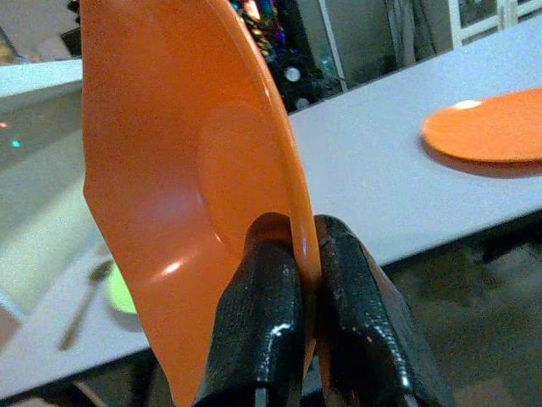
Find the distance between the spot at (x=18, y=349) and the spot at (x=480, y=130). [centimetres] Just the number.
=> 67.0
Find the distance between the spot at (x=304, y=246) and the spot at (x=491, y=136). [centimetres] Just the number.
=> 47.7
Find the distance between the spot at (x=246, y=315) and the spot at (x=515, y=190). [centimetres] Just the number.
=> 38.0
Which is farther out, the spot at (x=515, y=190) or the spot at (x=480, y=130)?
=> spot at (x=480, y=130)
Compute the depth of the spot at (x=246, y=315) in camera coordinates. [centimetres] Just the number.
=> 5.8
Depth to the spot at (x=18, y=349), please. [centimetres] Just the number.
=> 43.4
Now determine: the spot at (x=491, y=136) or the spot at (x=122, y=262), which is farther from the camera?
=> spot at (x=491, y=136)
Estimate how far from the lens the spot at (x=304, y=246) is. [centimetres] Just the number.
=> 6.9
